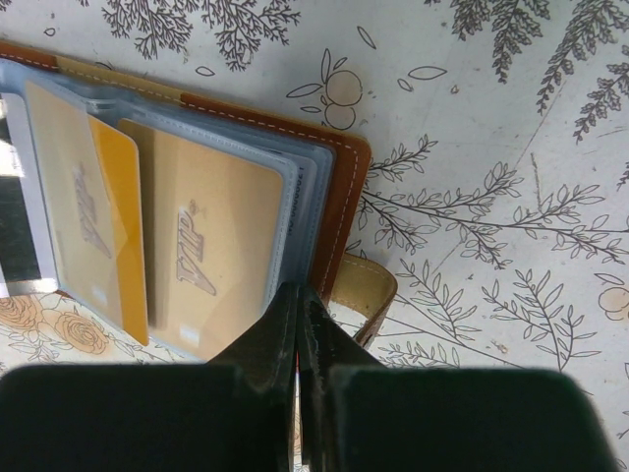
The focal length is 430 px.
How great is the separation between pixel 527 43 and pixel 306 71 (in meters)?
0.055

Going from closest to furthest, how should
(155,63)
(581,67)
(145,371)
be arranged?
(145,371), (581,67), (155,63)

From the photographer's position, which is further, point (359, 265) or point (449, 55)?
point (359, 265)

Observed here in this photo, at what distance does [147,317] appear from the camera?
14.8 cm

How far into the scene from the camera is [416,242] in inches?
5.39

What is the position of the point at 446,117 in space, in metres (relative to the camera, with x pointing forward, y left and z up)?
(0.116, -0.035, 0.032)

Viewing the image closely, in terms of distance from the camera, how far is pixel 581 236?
125 millimetres

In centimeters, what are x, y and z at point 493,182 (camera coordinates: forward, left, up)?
(12.2, -5.1, 1.5)

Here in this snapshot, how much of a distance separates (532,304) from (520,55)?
0.256 ft

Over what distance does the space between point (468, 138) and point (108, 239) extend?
0.113 meters

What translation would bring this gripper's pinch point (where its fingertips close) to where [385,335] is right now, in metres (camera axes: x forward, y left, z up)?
(0.011, -0.032, -0.017)

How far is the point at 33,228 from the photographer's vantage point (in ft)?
0.491

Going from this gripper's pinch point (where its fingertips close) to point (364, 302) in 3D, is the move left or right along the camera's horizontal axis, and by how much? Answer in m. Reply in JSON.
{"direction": "right", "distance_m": 0.023}

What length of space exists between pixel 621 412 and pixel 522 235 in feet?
0.280

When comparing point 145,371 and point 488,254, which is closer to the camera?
point 145,371

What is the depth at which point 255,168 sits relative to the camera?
110 mm

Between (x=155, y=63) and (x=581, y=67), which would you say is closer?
(x=581, y=67)

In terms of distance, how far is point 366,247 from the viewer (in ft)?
0.466

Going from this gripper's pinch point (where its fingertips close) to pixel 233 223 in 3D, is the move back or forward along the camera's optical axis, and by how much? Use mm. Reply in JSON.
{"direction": "back", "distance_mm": 28}

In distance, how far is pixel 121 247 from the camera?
5.26 inches

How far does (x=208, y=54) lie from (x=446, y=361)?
13.3cm

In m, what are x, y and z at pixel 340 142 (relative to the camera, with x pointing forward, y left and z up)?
(0.123, -0.007, 0.027)

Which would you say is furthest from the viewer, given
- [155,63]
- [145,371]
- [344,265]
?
[344,265]

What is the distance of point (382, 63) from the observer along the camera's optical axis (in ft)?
0.367

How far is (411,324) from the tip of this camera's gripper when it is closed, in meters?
0.043

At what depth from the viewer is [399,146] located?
0.401 ft

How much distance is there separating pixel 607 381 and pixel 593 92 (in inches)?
4.02
